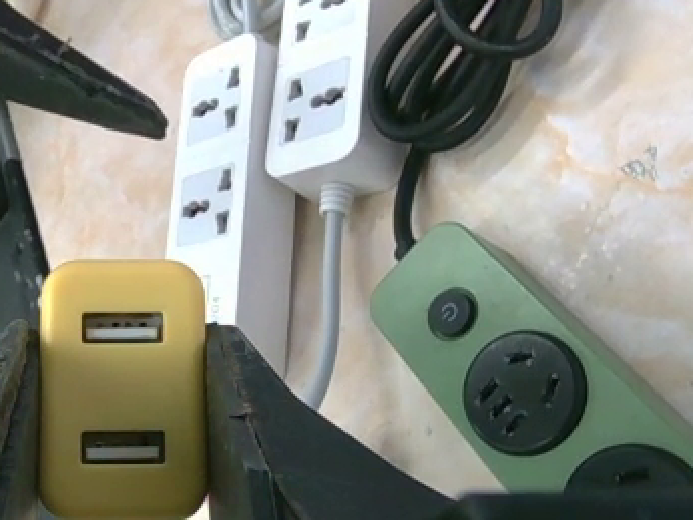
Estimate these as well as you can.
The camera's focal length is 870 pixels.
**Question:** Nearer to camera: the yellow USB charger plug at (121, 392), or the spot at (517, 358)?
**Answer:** yellow USB charger plug at (121, 392)

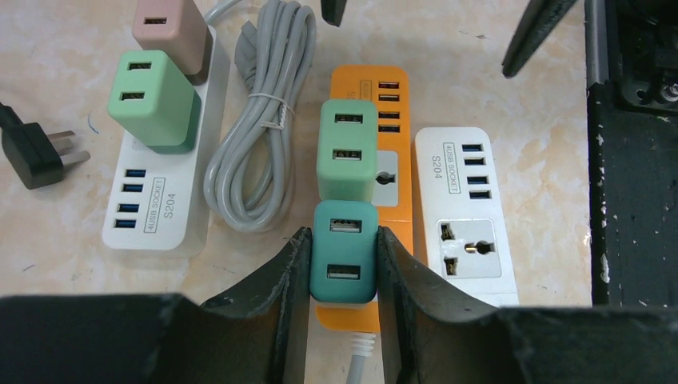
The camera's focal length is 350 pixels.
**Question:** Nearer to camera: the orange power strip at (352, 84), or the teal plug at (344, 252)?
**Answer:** teal plug

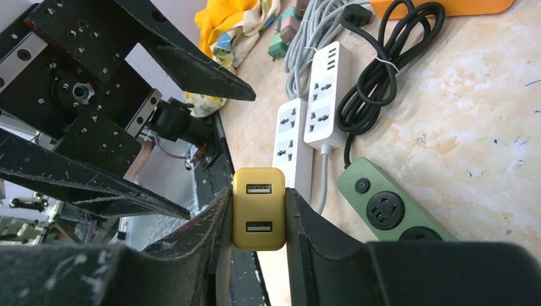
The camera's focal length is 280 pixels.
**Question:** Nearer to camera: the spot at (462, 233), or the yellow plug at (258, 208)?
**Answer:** yellow plug at (258, 208)

